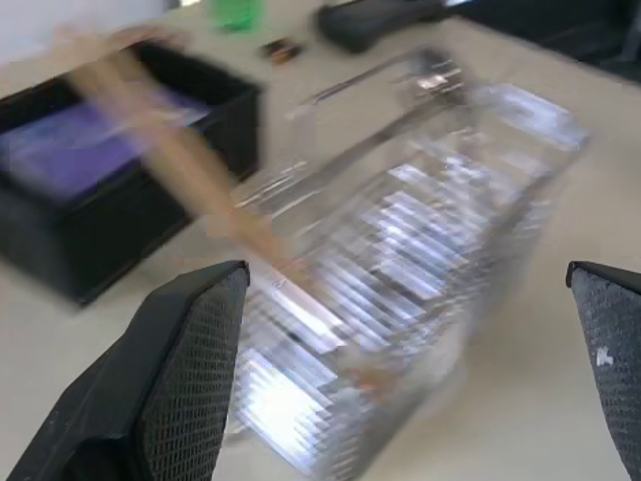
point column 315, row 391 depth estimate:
24.7 cm
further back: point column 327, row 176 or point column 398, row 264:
point column 398, row 264
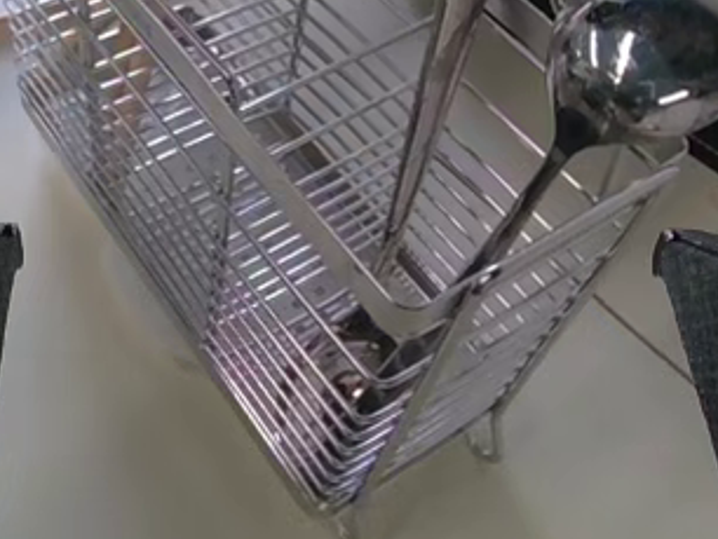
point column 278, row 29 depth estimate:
40.5 cm
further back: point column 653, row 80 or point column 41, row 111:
point column 41, row 111
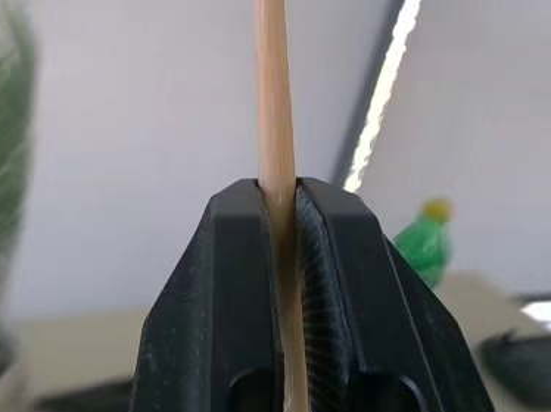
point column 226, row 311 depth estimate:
6.4 cm
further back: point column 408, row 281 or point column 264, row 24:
point column 264, row 24
